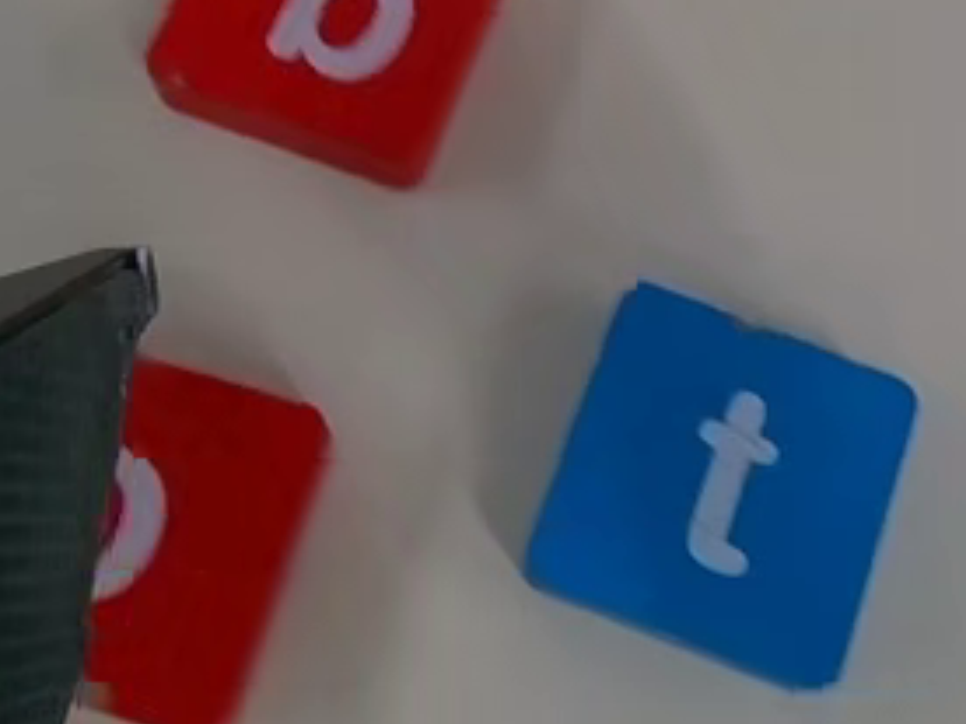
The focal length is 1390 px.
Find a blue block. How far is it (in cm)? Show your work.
Position in the image: (715, 501)
Edge pixels: (571, 428), (875, 544)
Apparent span = √((875 − 571)² + (544 − 428)²) = 325 px
Physical span ≈ 3.1 cm
Distance = focal length × physical span ÷ apparent span = 1390 × 3.1 ÷ 325 = 13.3 cm
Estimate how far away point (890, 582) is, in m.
0.14
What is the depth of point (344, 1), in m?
0.15
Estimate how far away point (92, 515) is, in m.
0.09
